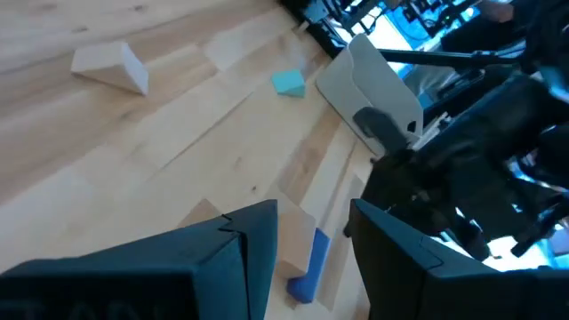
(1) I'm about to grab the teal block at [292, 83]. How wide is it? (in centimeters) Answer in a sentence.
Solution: In reality, the teal block at [292, 83] is 4.6cm wide.
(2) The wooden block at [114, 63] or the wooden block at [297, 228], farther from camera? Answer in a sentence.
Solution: In this photo, of the wooden block at [114, 63] and the wooden block at [297, 228], the more distant one is the wooden block at [297, 228].
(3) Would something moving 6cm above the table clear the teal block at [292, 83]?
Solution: Yes
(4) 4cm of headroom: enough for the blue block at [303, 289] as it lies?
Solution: Yes
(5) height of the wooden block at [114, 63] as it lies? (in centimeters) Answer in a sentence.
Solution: The wooden block at [114, 63] rises 2.7cm from the table.
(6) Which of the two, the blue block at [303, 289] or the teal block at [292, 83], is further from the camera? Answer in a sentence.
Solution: Of the blue block at [303, 289] and the teal block at [292, 83], the one sitting further away is the teal block.
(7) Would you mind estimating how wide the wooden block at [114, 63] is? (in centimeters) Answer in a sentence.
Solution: For the wooden block at [114, 63], the width is 3.6cm.
